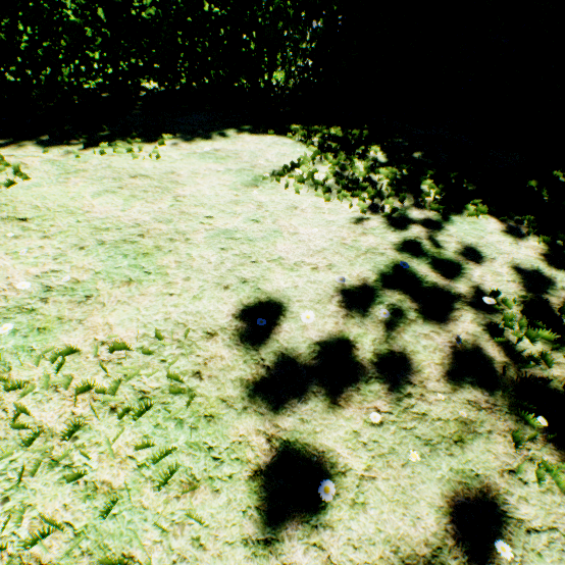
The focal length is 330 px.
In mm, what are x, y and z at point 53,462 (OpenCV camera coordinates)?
(-1051, 824, 1509)

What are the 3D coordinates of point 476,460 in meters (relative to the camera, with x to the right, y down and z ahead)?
(0.98, 0.89, 1.66)

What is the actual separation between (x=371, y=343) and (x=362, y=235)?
1.32m

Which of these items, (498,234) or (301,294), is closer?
(301,294)

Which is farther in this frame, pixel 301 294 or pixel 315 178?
pixel 315 178

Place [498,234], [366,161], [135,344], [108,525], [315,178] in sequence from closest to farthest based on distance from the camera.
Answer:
1. [108,525]
2. [135,344]
3. [498,234]
4. [315,178]
5. [366,161]

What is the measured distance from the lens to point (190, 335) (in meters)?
2.14

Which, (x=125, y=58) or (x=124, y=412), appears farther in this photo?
(x=125, y=58)

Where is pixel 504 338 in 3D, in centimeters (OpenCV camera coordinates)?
(147, 37, 218)

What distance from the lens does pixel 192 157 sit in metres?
4.27

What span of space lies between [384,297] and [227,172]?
8.37 ft

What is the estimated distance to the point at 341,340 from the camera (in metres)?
2.18

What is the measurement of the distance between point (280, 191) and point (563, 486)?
128 inches

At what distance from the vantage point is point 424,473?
161cm

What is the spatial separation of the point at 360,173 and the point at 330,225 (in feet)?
4.51

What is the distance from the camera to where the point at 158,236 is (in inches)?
112

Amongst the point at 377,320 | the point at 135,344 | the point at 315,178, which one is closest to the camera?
the point at 135,344

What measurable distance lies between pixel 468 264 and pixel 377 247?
0.81 m

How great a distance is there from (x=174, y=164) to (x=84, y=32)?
120 inches

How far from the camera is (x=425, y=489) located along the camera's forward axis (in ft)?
5.11

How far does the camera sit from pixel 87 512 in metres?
1.44

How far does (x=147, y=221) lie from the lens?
9.88ft

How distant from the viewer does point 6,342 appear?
6.53 ft
